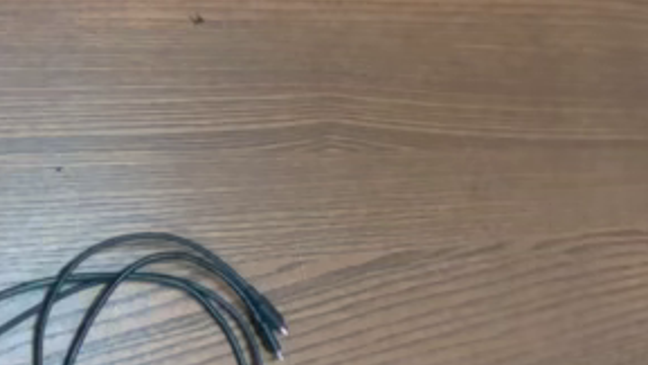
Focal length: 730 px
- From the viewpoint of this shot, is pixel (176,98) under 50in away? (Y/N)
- Y
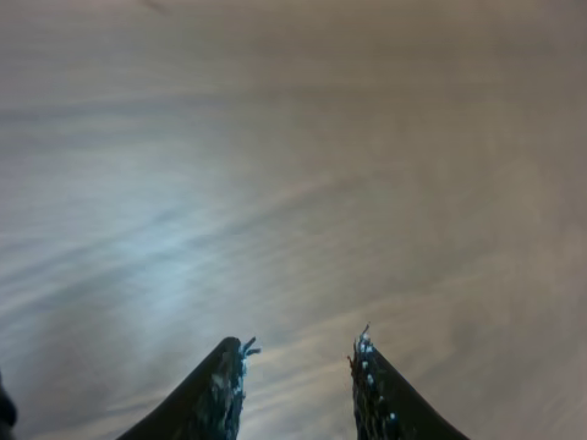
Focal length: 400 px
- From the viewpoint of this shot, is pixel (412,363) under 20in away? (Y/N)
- Y
